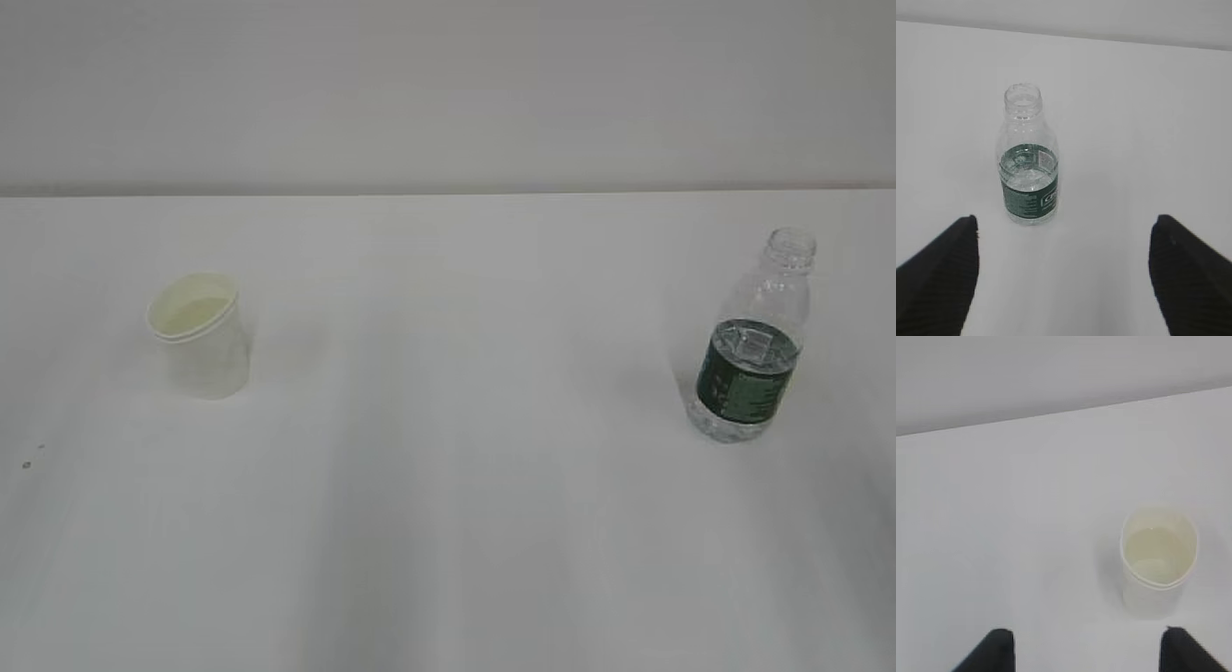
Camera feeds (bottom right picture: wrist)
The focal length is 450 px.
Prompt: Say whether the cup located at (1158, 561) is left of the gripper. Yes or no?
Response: no

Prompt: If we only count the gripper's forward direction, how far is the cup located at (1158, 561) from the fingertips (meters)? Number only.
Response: 0.294

